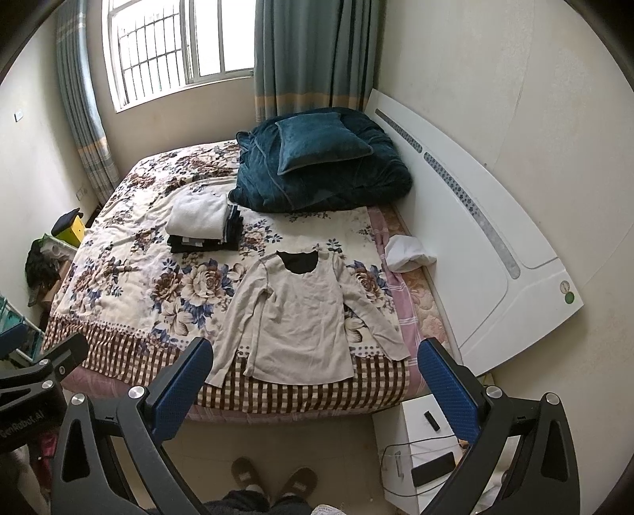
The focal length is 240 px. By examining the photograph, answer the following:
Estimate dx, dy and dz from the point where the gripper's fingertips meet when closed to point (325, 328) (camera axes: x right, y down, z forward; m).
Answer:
(0.036, 0.146, 0.621)

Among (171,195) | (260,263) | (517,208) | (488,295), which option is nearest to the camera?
(517,208)

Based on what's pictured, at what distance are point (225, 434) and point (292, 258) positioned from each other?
91.0cm

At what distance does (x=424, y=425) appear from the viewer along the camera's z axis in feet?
2.189

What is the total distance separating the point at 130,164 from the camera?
1.694 metres

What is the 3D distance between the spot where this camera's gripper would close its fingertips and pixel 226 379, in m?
0.609

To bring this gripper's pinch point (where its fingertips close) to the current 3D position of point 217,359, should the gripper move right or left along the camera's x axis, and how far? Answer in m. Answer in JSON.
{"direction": "left", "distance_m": 0.281}

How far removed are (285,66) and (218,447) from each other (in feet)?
7.866

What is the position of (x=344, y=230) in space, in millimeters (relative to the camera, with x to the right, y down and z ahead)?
(140, -178, 1071)

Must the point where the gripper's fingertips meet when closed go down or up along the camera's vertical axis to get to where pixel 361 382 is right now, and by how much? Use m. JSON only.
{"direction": "down", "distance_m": 0.299}

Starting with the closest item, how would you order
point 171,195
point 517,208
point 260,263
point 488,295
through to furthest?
point 517,208 → point 488,295 → point 260,263 → point 171,195

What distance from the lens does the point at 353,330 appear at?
76.4 centimetres

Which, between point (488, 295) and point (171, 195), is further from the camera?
point (171, 195)

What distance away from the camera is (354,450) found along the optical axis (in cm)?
95.7

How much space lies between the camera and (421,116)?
0.989 metres

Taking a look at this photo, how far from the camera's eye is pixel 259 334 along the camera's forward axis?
70.8 cm

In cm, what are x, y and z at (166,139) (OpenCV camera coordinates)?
(-130.6, -116.5, 163.1)

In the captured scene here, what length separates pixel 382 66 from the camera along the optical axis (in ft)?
4.193

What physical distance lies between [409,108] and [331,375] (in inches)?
54.54

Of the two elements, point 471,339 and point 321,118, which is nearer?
point 471,339

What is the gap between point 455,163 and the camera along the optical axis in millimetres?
782

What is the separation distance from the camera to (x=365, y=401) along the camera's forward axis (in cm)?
67.5

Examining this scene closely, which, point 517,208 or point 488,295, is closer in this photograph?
point 517,208

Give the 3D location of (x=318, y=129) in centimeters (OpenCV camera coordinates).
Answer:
(2.4, -71.8, 108.8)

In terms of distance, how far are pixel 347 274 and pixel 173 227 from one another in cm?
70.8

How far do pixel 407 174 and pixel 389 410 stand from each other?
1082 mm

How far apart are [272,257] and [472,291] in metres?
0.753
